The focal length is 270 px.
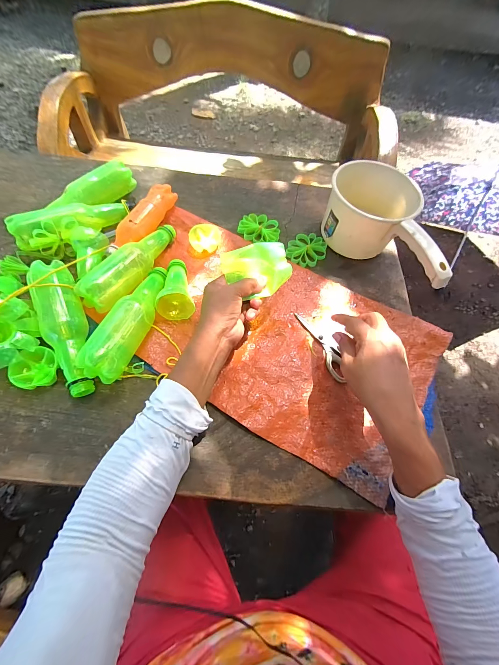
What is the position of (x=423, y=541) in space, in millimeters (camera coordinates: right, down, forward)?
(167, 202, 262)

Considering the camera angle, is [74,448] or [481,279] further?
[481,279]

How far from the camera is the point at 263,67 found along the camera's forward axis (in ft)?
3.261

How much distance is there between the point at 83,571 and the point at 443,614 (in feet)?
1.053

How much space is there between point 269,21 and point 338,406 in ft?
4.071

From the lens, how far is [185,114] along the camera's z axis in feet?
6.836

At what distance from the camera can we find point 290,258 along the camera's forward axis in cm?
49.9

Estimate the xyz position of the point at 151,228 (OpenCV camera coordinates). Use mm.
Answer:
(-172, -182, 479)

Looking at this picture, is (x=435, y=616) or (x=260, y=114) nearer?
(x=435, y=616)

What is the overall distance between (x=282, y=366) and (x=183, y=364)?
146 mm

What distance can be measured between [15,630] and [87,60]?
58.41 inches

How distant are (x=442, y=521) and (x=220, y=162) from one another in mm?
1253

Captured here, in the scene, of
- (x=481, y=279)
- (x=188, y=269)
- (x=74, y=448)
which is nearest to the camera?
(x=74, y=448)

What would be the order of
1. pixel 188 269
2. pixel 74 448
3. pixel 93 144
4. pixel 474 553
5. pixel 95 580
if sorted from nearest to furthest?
pixel 95 580
pixel 474 553
pixel 74 448
pixel 188 269
pixel 93 144

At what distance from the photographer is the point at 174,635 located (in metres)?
0.368

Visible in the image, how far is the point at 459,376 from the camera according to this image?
1.163 meters

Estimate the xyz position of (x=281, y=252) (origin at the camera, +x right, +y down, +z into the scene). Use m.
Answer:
(0.043, -0.109, 0.370)

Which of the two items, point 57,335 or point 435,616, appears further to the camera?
point 57,335

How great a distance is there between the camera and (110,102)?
1.093 metres

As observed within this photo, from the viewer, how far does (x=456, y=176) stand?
0.948m

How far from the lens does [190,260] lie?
1.579 feet

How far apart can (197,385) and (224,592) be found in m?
0.352

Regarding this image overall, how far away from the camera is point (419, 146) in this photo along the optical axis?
1997 mm
